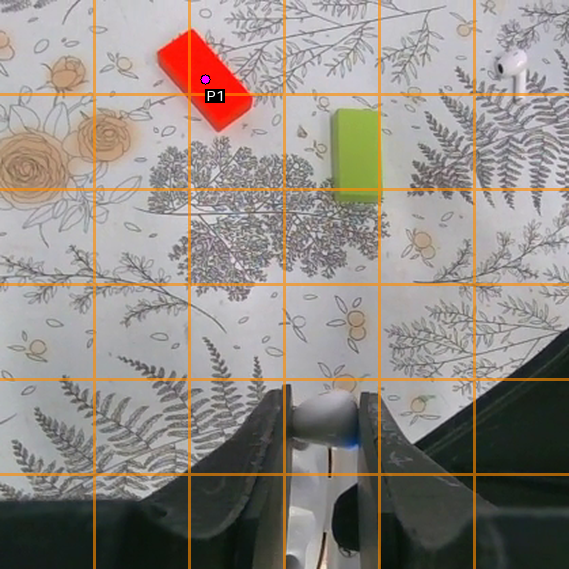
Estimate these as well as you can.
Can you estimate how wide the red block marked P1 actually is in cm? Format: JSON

{"answer_cm": 2.6}

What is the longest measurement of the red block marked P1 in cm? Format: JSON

{"answer_cm": 5.2}

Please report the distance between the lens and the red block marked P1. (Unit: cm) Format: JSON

{"answer_cm": 31.1}

